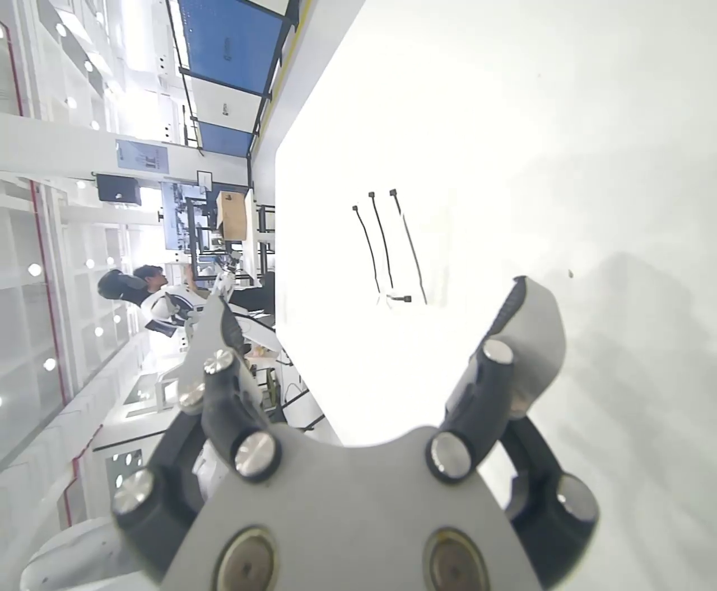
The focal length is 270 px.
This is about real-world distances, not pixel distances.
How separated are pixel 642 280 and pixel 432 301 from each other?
0.413ft

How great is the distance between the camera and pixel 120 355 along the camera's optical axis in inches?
195.69

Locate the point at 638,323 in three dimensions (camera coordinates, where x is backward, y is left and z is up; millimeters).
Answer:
(-113, -123, -18)

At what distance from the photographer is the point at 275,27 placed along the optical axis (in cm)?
245.3

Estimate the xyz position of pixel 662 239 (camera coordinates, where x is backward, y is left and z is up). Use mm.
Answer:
(-106, -125, 18)

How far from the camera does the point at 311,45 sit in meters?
2.082

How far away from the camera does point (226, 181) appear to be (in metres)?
5.068

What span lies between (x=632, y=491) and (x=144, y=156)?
6.287 m

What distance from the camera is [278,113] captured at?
3115mm

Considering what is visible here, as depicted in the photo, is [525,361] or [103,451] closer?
[525,361]

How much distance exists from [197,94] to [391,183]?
4.552 meters

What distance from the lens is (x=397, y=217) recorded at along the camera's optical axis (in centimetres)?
25.5

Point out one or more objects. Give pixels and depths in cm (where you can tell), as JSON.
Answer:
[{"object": "white bench", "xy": [504, 111], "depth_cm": 15.8}, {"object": "zip ties", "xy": [384, 242]}]

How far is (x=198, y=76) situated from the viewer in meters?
3.024

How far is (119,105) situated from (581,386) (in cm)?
745.7

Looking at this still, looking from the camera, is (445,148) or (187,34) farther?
(187,34)

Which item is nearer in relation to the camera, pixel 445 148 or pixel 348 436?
pixel 445 148

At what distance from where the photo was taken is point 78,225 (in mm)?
4573
